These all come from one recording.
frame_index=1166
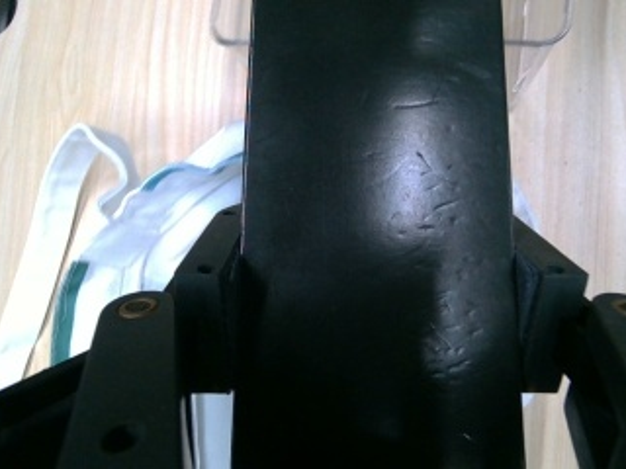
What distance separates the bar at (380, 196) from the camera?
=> around 8.5 cm
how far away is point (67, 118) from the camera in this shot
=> around 31.8 cm
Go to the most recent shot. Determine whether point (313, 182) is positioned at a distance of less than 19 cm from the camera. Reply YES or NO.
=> YES
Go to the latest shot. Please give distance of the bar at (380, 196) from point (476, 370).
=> around 3.8 cm
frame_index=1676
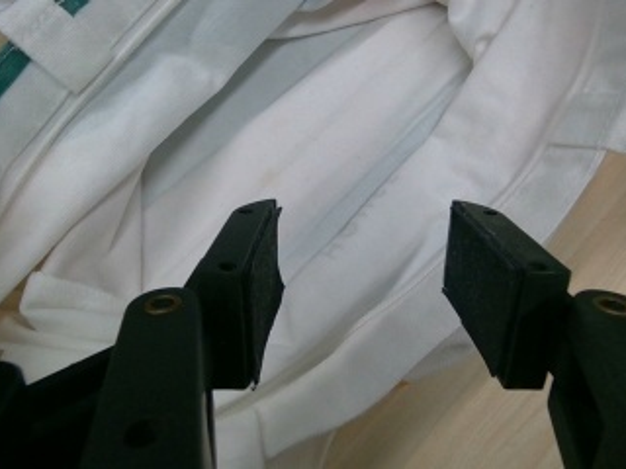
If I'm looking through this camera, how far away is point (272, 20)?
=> around 22.0 cm
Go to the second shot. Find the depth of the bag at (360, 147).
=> around 22.0 cm
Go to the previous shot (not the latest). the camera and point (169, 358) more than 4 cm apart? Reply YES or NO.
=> YES
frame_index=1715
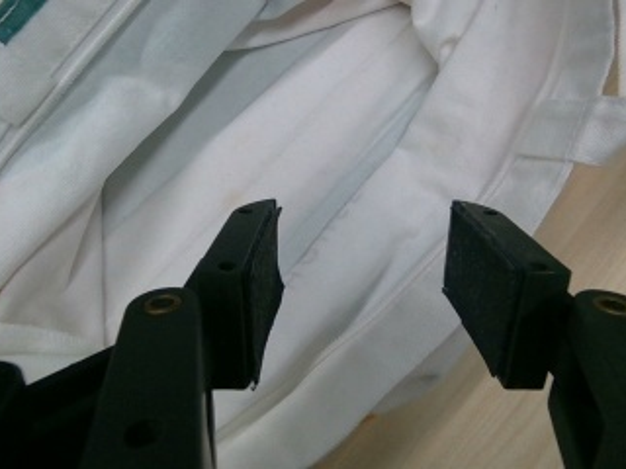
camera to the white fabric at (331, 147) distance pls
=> around 21.4 cm
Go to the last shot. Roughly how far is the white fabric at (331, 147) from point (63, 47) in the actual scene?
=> around 12.1 cm
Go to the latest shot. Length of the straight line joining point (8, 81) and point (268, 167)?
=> around 10.9 cm
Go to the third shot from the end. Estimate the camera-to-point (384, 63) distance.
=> around 9.0 cm
